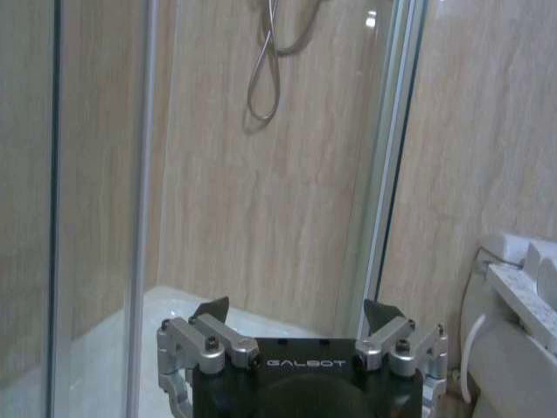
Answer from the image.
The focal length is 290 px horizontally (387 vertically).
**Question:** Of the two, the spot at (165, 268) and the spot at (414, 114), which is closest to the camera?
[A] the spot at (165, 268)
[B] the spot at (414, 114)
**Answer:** [B]

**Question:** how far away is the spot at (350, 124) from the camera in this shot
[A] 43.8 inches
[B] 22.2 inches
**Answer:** [A]

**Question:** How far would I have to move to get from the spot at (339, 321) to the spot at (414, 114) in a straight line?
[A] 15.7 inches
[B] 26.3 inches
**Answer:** [B]

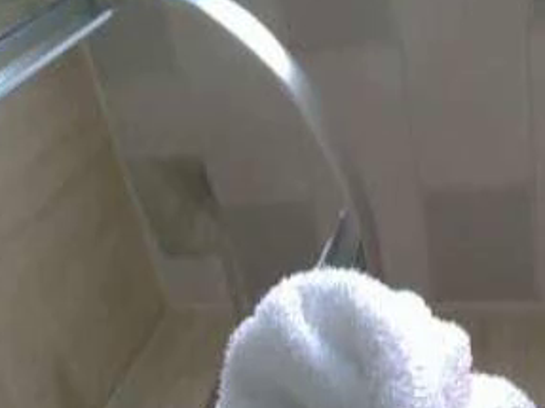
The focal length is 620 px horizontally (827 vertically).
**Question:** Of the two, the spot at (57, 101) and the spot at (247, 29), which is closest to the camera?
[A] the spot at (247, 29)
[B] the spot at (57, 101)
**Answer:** [A]

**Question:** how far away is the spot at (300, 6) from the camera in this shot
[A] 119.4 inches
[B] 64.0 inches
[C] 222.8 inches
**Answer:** [B]

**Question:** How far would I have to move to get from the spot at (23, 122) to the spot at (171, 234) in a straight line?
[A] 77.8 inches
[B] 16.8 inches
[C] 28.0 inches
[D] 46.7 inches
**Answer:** [B]

